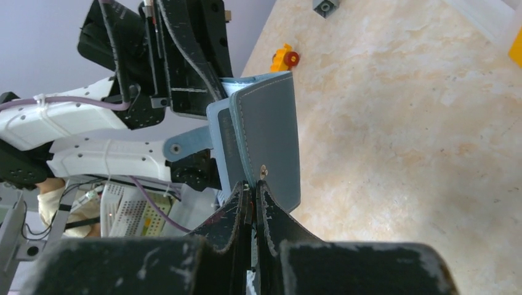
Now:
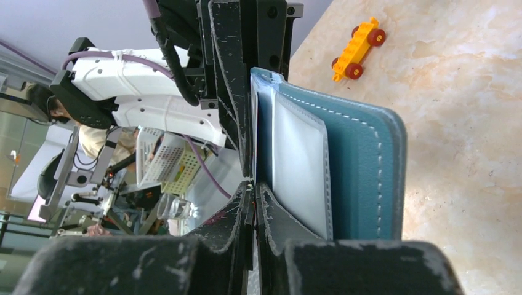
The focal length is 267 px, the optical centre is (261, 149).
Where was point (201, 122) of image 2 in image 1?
[143, 159]
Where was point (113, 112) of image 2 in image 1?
[48, 162]
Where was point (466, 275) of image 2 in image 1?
hidden
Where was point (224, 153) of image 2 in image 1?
[187, 195]
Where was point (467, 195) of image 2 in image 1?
[378, 169]
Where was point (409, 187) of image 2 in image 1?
[337, 177]
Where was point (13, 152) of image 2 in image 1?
out of view
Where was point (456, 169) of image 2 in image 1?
[366, 150]
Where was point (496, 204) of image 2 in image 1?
[399, 171]
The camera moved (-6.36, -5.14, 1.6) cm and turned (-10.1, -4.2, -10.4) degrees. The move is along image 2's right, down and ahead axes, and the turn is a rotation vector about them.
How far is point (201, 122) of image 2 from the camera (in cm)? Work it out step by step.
In image 1: (143, 159)
Lens distortion: small
Corrected for the turn = (143, 159) rotated by (10.1, 4.2, 10.4) degrees = (168, 93)
Parallax in x = 168 - 201 = -33 px
Pixels from centre = 168 - 261 = -93 px
Depth = (focal length * move right - pixels from centre * move ahead) / parallax = (267 * (-6.36) - (-93) * 1.6) / (-33) = (-1698.12 - (-148.8)) / (-33) = -1549.32 / (-33) = 46.9 cm
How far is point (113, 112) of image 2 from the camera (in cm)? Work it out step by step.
In image 1: (48, 162)
Lens distortion: small
Corrected for the turn = (48, 162) rotated by (10.1, 4.2, 10.4) degrees = (80, 80)
Parallax in x = 80 - 113 = -33 px
Pixels from centre = 80 - 261 = -181 px
Depth = (focal length * move right - pixels from centre * move ahead) / parallax = (267 * (-6.36) - (-181) * 1.6) / (-33) = (-1698.12 - (-289.6)) / (-33) = -1408.52 / (-33) = 42.7 cm
